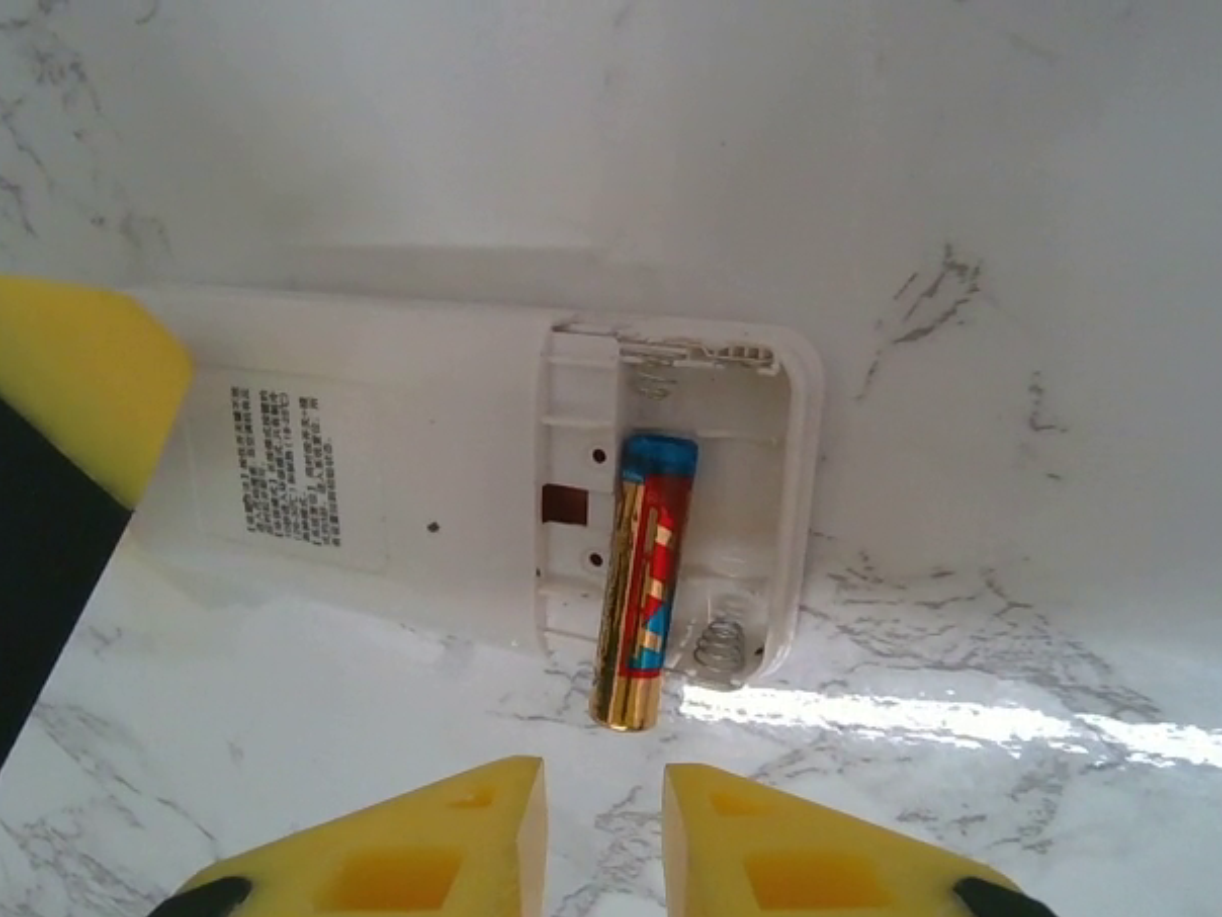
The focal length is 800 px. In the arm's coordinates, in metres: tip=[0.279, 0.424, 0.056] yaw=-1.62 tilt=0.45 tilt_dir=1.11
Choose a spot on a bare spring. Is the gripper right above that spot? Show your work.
Bare spring: at (719, 644)
Going straight down, the gripper lands at: (704, 664)
Gap right in the image ≈ 0.003 m
Gap up in the image ≈ 0.003 m
Image right, in the arm's axes = (cos(yaw), sin(yaw)) = (cos(-1.62), sin(-1.62)) = (-0.049, -0.999)
Image up, in the arm's axes = (-sin(yaw), cos(yaw)) = (0.999, -0.049)
Move = gap right × image right + gap up × image up = 0.003 × (-0.049, -0.999) + 0.003 × (0.999, -0.049) = (0.003, -0.003) m
Target = tip + move = (0.279, 0.424) + (0.003, -0.003) = (0.282, 0.421) m
Length of the move = √(0.003² + (-0.003)²) = 0.004 m
Lined up (within 0.02 m)? 0.004 < 0.02, so yes
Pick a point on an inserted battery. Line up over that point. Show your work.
Inserted battery: at (640, 577)
Going straight down, the gripper lands at: (704, 664)
Gap right in the image ≈ -0.006 m
Gap up in the image ≈ 0.018 m
Image right, in the arm's axes = (cos(yaw), sin(yaw)) = (cos(-1.62), sin(-1.62)) = (-0.049, -0.999)
Image up, in the arm's axes = (-sin(yaw), cos(yaw)) = (0.999, -0.049)
Move = gap right × image right + gap up × image up = -0.006 × (-0.049, -0.999) + 0.018 × (0.999, -0.049) = (0.018, 0.005) m
Target = tip + move = (0.279, 0.424) + (0.018, 0.005) = (0.297, 0.429) m
Length of the move = √(0.018² + 0.005²) = 0.019 m
Lined up to begin with (within 0.02 m)? 0.019 < 0.02, so yes
